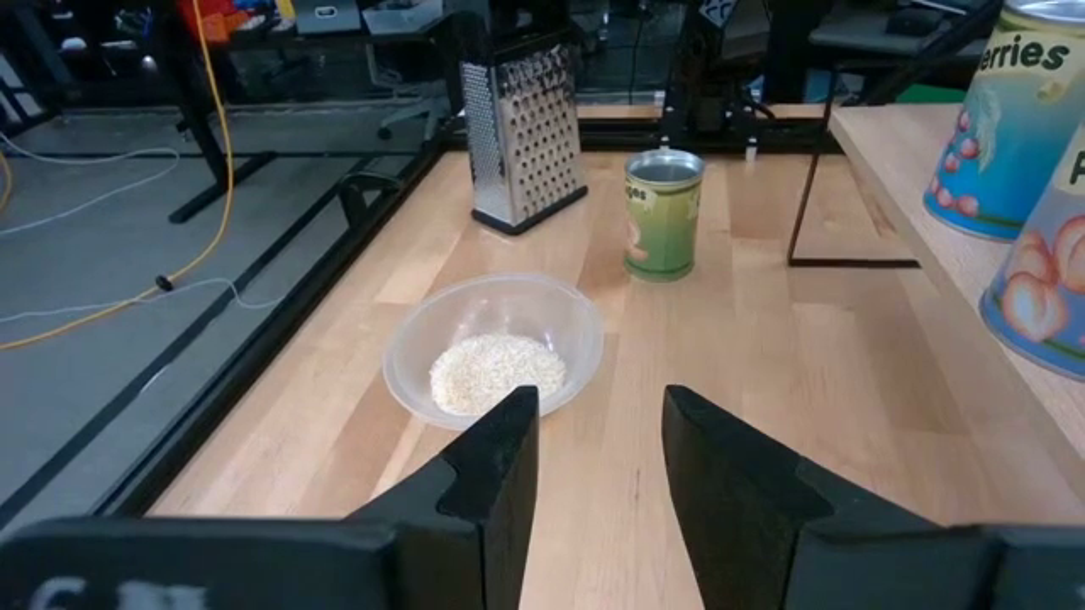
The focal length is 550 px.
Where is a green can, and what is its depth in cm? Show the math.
Pixel: (665, 171)
Edge pixels: (663, 280), (665, 150)
Size in the image = √((665 − 663)² + (280 − 150)²) = 130 px
Real size ≈ 11.7 cm
Depth = focal length × real size / size in the image = 550 × 11.7 / 130 = 49.5 cm
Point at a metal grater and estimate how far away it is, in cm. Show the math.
Pixel: (517, 92)
Edge pixels: (513, 59), (532, 224)
Size in the image = √((532 − 513)² + (224 − 59)²) = 166 px
Real size ≈ 16.8 cm
Depth = focal length × real size / size in the image = 550 × 16.8 / 166 = 55.7 cm
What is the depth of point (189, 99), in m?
2.551
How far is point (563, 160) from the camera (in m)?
0.610
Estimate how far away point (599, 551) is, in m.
0.314
